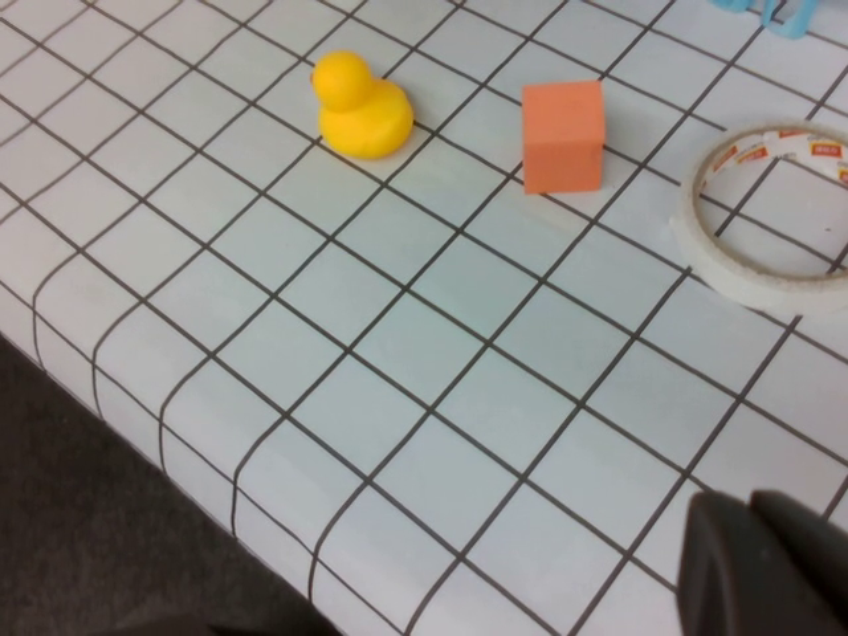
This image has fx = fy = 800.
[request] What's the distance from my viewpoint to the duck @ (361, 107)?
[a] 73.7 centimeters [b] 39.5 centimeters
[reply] b
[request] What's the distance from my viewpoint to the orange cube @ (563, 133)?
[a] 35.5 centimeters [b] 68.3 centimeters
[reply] a
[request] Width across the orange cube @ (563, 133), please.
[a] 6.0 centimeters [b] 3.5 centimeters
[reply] b
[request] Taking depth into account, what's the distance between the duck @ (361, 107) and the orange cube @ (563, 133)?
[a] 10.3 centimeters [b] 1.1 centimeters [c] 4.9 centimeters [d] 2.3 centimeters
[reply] a
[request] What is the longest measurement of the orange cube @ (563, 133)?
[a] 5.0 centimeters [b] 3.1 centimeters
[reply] a
